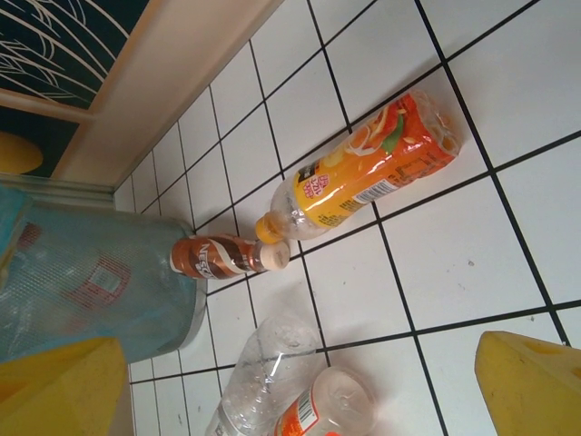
If a lamp at the camera lit two equally pale objects, which would get more light, the orange-label bottle seen at <408, 141> or the brown bottle seen at <221, 256>?
1) the orange-label bottle
2) the brown bottle
1

If the camera pans right, will the orange-label bottle seen at <408, 141> drift toward the middle of the frame?
1) yes
2) no
1

Flicking between left and right images of a stereo camera here, which would appear to jump less: the orange-label bottle seen at <408, 141> or the brown bottle seen at <221, 256>?
1) the orange-label bottle
2) the brown bottle
2

Is it accurate to tell a viewer of this photo that the brown bottle seen at <221, 256> sits on the left side of the orange-label bottle seen at <408, 141>?
1) no
2) yes
2

